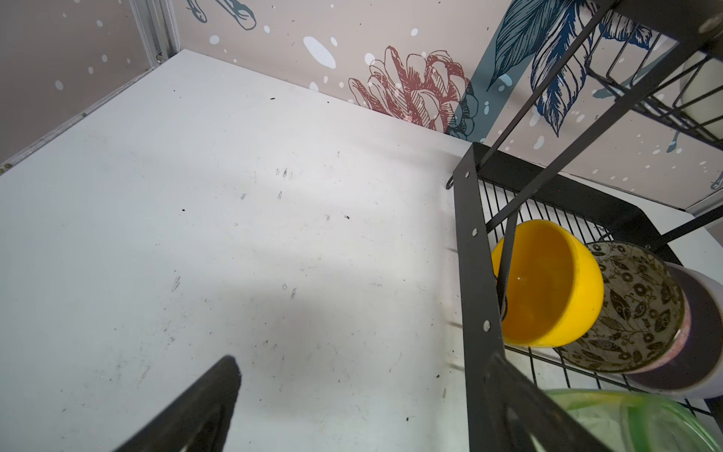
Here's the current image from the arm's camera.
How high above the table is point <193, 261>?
It's 0.0 centimeters up.
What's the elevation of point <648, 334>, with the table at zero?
Its height is 7.0 centimeters.
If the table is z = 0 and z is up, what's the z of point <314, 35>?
It's 6.9 centimeters up.
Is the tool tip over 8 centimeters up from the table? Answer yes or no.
Yes
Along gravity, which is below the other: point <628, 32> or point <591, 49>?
Point <591, 49> is lower.
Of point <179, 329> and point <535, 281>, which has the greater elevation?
Point <535, 281> is higher.
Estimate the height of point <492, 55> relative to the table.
Its height is 12.7 centimeters.
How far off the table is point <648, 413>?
It's 11.2 centimeters up.
